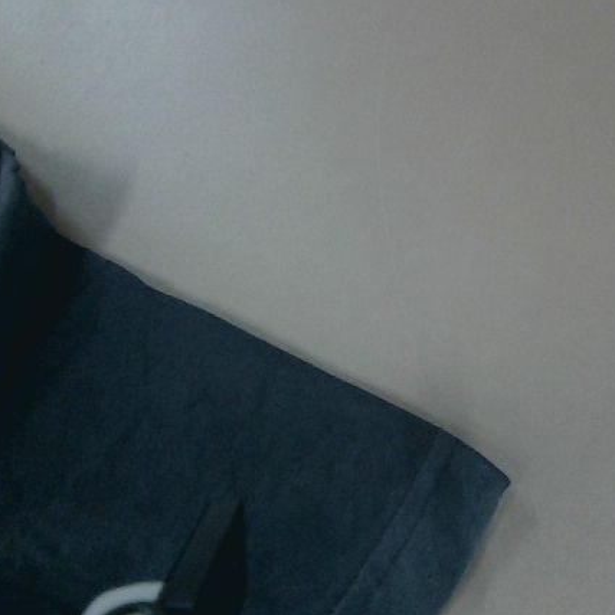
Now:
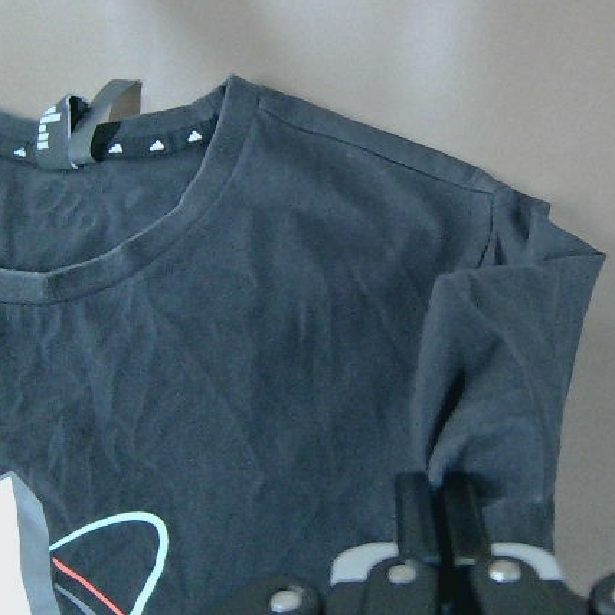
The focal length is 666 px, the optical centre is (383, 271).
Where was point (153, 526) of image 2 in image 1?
out of view
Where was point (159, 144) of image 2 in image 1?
out of view
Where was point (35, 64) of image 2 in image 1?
out of view
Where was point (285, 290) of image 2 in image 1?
out of view
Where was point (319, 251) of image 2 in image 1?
out of view
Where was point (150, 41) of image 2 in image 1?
out of view
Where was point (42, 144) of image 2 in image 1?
out of view
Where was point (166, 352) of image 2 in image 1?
out of view
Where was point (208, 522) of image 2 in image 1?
out of view
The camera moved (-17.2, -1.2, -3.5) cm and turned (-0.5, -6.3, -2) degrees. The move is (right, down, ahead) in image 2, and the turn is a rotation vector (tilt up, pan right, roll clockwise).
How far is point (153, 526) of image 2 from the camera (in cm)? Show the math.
Match in image 1: out of view, so can't triangulate
Depth ≈ 24.3 cm
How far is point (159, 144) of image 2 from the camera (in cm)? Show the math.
Match in image 1: out of view, so can't triangulate
Depth ≈ 28.8 cm
